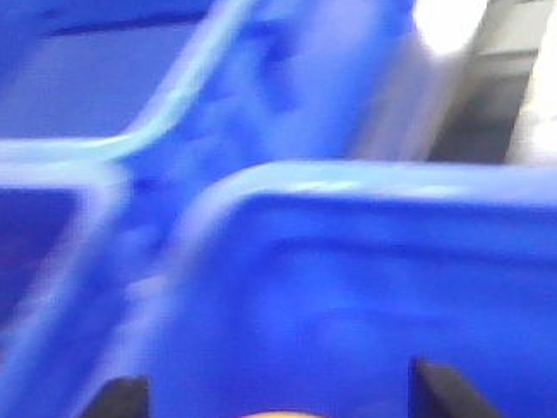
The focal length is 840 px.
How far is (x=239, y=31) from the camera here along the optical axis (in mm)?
423

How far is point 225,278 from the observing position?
0.327 meters

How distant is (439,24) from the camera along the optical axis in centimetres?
59.8

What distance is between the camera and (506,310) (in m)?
0.319

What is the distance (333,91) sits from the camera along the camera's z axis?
1.690 feet

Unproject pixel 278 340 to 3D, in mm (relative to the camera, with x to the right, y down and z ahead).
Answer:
(0, 56, 361)

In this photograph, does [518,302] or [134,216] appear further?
[134,216]

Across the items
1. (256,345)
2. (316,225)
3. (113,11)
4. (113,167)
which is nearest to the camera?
(316,225)

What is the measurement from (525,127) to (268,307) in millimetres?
238

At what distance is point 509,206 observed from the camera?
10.75 inches

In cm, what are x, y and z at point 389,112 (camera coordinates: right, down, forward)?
(7.3, -6.3, 55.1)

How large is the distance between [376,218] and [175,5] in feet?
1.630

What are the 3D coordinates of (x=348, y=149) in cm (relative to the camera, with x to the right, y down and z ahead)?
(4.5, -3.8, 53.7)

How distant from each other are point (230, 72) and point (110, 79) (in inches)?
13.52

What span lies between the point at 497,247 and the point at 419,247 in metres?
0.030

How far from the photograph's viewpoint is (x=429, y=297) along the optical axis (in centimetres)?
33.3

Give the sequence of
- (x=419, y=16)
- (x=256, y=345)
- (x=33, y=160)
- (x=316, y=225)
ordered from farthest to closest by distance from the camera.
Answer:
1. (x=419, y=16)
2. (x=33, y=160)
3. (x=256, y=345)
4. (x=316, y=225)

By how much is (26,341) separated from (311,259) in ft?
0.379

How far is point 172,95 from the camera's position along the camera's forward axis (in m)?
0.394

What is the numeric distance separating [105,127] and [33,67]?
17.7 cm

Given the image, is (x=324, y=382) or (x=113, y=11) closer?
(x=324, y=382)

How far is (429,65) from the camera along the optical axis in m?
0.568

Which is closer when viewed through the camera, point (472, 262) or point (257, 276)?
point (472, 262)
